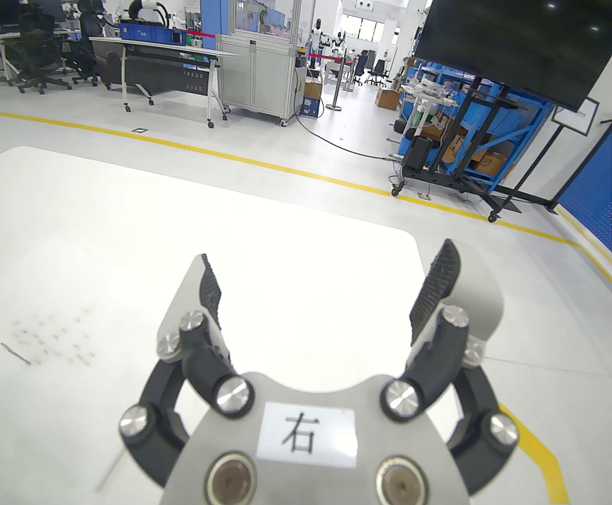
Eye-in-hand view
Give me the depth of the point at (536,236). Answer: ~1973 millimetres
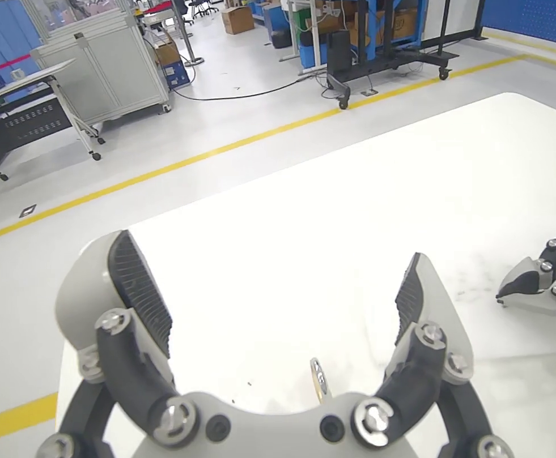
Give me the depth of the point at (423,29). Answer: ~2673 millimetres
